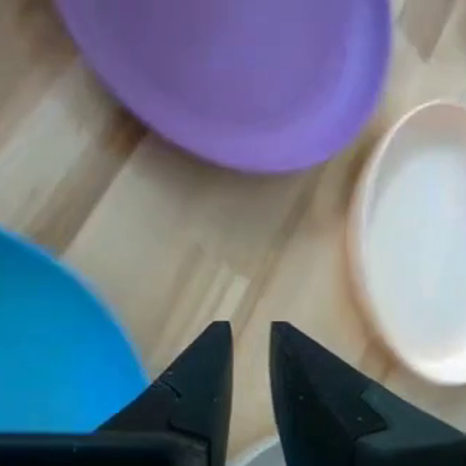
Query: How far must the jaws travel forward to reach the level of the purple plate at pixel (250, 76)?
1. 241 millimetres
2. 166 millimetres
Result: 2
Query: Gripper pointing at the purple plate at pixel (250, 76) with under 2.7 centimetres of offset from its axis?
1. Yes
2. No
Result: 2
